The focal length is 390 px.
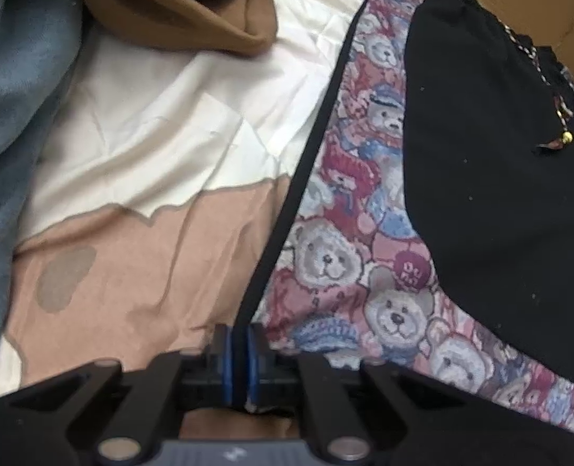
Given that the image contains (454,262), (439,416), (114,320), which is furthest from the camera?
(454,262)

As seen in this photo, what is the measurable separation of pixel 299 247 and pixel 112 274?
0.273 feet

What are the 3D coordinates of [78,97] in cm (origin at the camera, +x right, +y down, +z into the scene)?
(-9.8, -6.7, 16.2)

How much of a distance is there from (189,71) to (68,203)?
89mm

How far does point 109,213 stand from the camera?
6.19 inches

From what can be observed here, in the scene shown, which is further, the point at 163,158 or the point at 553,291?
the point at 553,291

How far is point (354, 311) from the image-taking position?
179 millimetres

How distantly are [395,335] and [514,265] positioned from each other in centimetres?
12.1

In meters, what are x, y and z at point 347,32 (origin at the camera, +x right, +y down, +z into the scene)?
(0.050, -0.151, 0.267)

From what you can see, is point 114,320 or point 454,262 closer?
point 114,320

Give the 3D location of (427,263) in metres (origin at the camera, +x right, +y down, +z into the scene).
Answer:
(0.078, 0.016, 0.208)

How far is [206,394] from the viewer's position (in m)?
0.09

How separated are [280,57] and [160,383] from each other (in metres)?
0.21

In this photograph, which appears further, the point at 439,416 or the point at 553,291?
the point at 553,291

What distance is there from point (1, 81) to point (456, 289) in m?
0.24

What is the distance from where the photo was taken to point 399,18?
0.31 meters

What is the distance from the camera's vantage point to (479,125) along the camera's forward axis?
29.1 cm

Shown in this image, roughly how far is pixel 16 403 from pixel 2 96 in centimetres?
10.7

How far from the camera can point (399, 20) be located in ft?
1.00

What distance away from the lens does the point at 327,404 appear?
0.246ft

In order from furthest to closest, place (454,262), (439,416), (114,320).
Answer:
(454,262), (114,320), (439,416)

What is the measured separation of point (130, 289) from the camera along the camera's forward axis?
152 millimetres

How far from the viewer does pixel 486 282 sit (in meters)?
0.22
